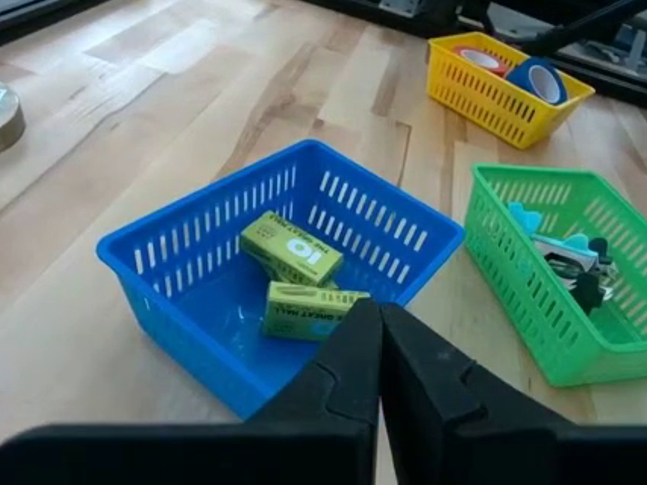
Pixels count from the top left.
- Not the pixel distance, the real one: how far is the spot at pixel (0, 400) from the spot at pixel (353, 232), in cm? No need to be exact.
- 20 cm
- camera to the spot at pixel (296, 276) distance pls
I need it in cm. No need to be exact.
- 28 cm
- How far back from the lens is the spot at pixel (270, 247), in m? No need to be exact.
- 0.28 m
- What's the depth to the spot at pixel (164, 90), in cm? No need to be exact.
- 43 cm
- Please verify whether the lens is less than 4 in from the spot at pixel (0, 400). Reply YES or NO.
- NO
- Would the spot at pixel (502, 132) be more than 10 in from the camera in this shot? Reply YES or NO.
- YES
